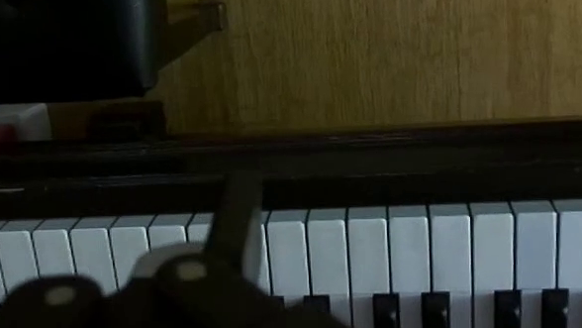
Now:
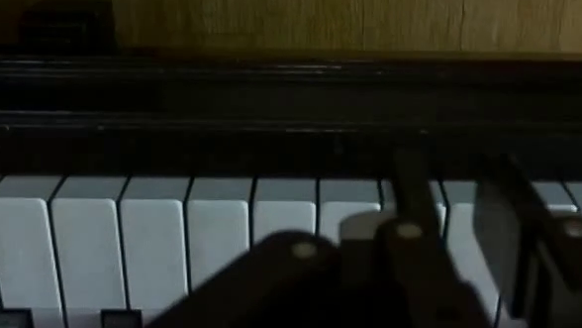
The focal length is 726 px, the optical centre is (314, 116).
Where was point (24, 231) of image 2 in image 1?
[55, 250]
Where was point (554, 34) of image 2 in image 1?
[543, 104]
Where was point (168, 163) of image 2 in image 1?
[141, 206]
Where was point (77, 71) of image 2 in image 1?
[92, 154]
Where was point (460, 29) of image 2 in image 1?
[459, 105]
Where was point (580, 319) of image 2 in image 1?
on the gripper
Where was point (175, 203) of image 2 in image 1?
[142, 229]
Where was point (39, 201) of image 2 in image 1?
[63, 231]
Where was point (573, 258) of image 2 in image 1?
on the gripper
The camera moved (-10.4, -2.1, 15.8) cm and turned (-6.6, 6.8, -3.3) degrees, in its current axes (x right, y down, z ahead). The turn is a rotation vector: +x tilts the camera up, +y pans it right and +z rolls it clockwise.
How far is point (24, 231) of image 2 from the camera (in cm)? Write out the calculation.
Match in image 1: (55, 250)
Lens distortion: small
Without the rotation = (55, 250) rotated by (6.6, -6.8, 3.3) degrees = (-48, 151)
Parallax in y = 151 - 231 = -80 px
Pixels from centre = 151 - 116 = 35 px
Depth = (focal length · move down - pixels from centre · move ahead) / parallax = (726 · (-2.1) - 35 · 15.8) / (-80) = (-1524.6 - 553) / (-80) = -2077.6 / (-80) = 26.0 cm
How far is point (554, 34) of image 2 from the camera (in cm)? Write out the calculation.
Match in image 1: (543, 104)
Lens distortion: small
Without the rotation = (543, 104) rotated by (6.6, -6.8, 3.3) degrees = (455, 32)
Parallax in x = 455 - 554 = -99 px
Pixels from centre = 455 - 314 = 141 px
Depth = (focal length · move right - pixels from centre · move ahead) / parallax = (726 · (-10.4) - 141 · 15.8) / (-99) = (-7550.4 - 2227.8) / (-99) = -9778.2 / (-99) = 98.8 cm
